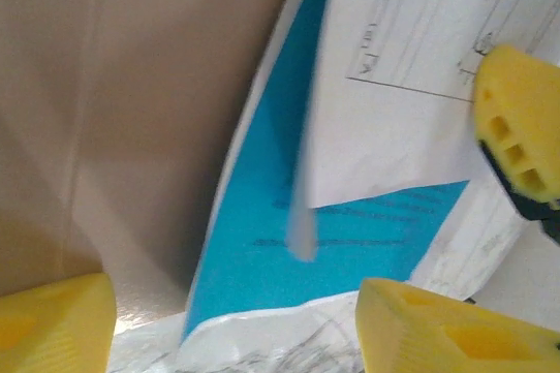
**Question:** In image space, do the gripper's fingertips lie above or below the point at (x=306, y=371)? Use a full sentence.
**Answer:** The gripper's fingertips appear above the point at (x=306, y=371) in the image.

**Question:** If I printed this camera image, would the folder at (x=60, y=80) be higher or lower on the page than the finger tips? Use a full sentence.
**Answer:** In the camera image, the folder at (x=60, y=80) appears higher than the finger tips.

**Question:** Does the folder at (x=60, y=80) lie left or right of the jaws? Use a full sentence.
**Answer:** To bring the tool in line with the folder at (x=60, y=80), nudge it left.

